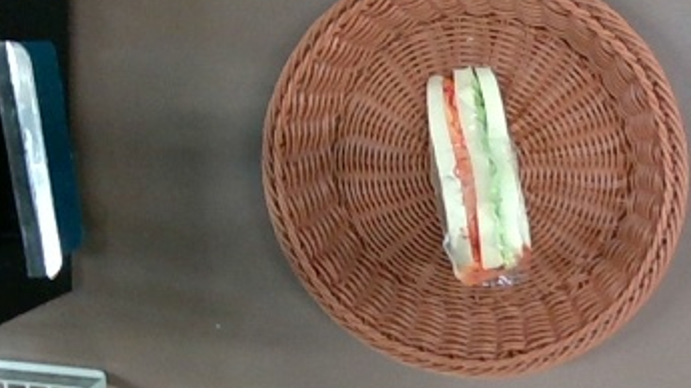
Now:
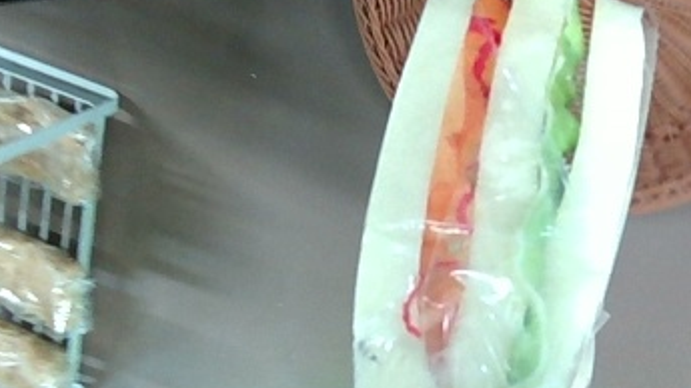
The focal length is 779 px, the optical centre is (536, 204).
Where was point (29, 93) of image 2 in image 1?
out of view
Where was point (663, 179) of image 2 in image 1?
[584, 322]
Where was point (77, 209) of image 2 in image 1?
out of view
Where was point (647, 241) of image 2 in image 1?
[596, 377]
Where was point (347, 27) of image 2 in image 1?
[286, 264]
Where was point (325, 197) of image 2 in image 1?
out of view
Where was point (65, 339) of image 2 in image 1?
out of view
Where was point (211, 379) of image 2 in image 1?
out of view
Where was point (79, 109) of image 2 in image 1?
out of view
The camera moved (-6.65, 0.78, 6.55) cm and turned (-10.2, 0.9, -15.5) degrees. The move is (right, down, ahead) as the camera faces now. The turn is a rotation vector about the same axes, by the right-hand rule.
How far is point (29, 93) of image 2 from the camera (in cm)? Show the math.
Same point in image 1: out of view, so can't triangulate
Depth ≈ 58.9 cm
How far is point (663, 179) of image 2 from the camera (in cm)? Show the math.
Same point in image 1: (584, 322)
Lens distortion: small
Without the rotation = (584, 322) rotated by (10.2, -0.9, 15.5) degrees = (557, 191)
Shift in x = 557 − 663 = -106 px
Pixels from centre = 557 − 536 = 21 px
Depth = (focal length × move right − pixels from centre × move ahead) / shift = (779 × (-6.65) − 21 × 6.55) / (-106) = (-5180.35 − 137.55) / (-106) = -5317.9 / (-106) = 50.2 cm
